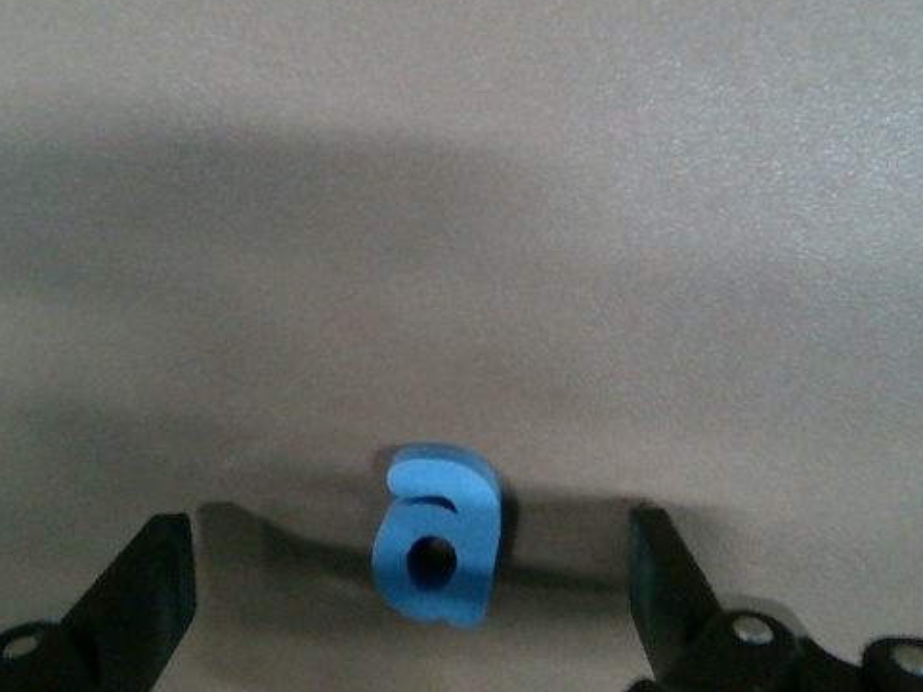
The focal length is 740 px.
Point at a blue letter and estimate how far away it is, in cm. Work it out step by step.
Position in the image: (438, 540)
Edges: (422, 620), (454, 447)
Size in the image = sqrt((454 - 422)^2 + (620 - 447)^2) = 176 px
True size: about 3.4 cm
Distance from the camera = focal length * true size / size in the image = 740 * 3.4 / 176 = 14.3 cm
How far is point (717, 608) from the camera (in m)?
0.113
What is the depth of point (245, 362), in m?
0.150
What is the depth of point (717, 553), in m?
0.147
